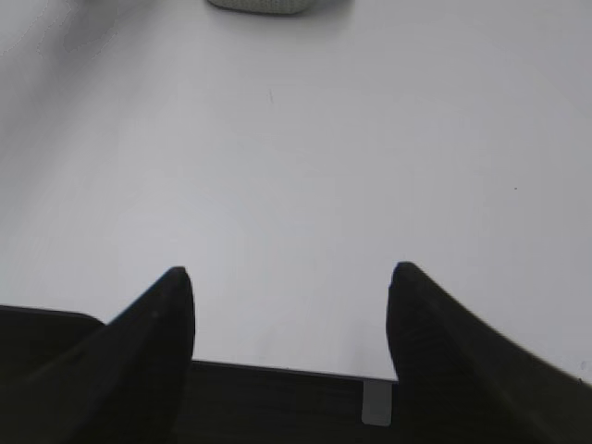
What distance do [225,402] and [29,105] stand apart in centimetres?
30.7

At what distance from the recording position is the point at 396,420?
291 mm

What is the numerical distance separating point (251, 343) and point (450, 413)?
0.240 m

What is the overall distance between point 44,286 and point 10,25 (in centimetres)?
28.6

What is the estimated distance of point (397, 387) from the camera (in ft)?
0.993

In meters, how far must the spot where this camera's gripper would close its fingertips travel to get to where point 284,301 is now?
0.205

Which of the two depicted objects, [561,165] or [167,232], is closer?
[167,232]

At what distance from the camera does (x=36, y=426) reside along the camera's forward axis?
0.191ft

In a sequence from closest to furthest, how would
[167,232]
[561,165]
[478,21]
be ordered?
[167,232] → [561,165] → [478,21]

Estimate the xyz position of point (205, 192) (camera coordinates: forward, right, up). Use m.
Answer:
(0.363, -0.074, 0.010)

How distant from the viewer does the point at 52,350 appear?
30.4 cm

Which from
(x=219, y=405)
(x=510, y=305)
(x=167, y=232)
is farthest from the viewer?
(x=167, y=232)

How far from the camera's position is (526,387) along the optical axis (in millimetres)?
68

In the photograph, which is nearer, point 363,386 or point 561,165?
point 363,386

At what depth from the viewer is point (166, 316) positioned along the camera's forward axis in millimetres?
96

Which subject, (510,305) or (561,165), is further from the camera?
(561,165)

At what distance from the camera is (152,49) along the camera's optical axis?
0.437 meters

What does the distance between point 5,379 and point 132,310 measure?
0.271m

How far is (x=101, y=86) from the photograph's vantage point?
415 millimetres

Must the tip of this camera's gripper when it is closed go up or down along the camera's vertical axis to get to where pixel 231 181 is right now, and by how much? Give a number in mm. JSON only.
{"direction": "up", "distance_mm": 44}

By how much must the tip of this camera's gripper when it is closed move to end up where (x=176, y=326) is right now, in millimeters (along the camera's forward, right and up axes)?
(-18, -26, -2)

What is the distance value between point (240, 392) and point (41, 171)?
0.785 feet

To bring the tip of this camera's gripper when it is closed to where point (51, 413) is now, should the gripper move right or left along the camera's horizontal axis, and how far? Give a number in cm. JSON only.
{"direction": "left", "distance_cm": 3.2}

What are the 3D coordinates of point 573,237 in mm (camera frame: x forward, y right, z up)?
(346, 208, -24)

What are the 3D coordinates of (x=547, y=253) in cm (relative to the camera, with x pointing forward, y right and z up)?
(33.9, 18.4, -3.6)

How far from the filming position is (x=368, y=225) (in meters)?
0.349

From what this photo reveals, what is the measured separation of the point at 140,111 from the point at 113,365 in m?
0.361
